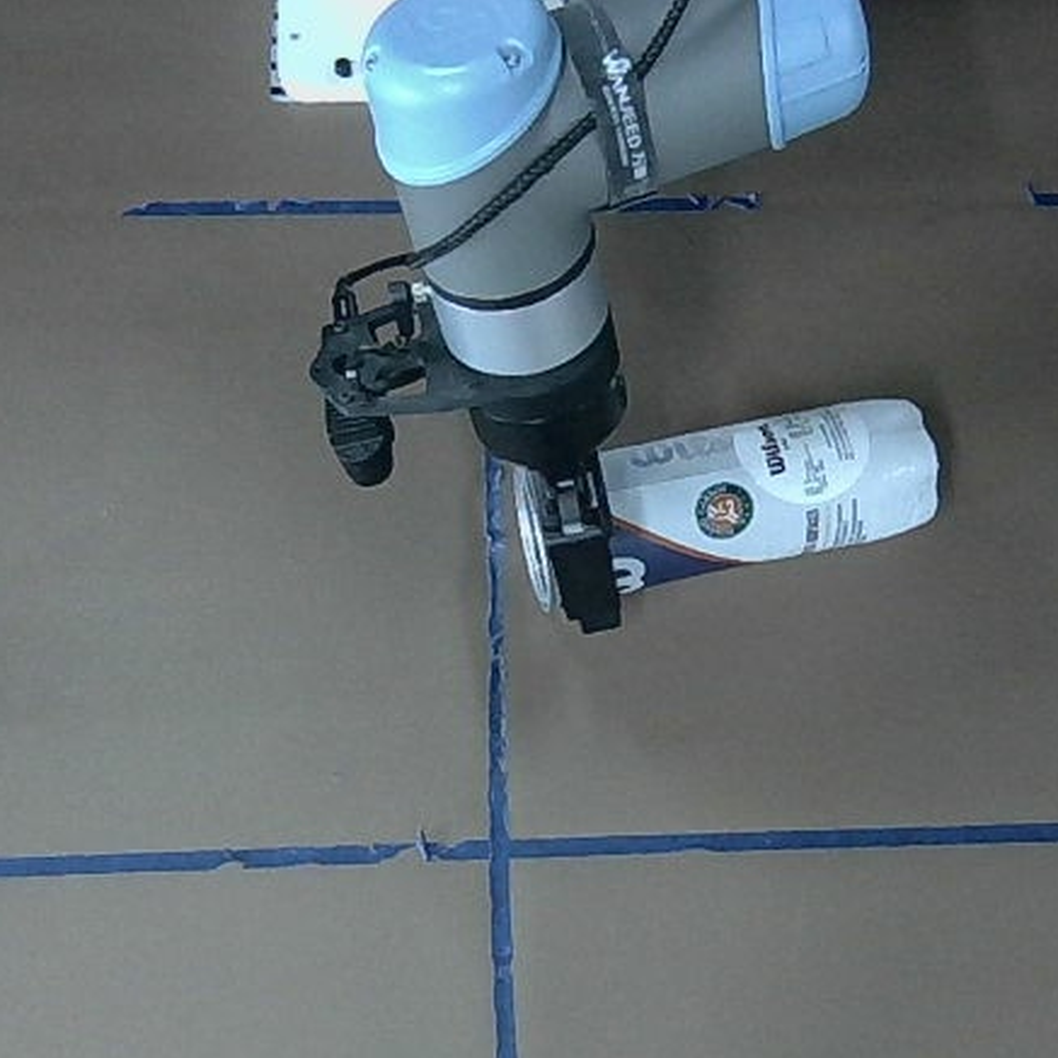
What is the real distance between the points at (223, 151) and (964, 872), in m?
0.605
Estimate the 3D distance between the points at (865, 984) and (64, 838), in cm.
40.1
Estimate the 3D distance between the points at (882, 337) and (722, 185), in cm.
14.1
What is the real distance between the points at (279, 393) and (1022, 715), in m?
0.443
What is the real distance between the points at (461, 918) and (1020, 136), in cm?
59.6
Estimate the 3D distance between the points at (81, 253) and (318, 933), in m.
0.433
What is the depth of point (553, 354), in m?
0.715
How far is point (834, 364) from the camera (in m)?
0.962
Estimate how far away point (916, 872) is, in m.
0.839
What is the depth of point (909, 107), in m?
1.039
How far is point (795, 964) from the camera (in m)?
0.817
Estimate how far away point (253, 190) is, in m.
0.995
